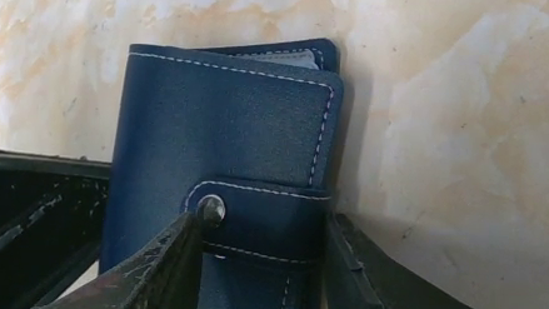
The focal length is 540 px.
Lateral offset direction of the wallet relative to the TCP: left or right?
Left
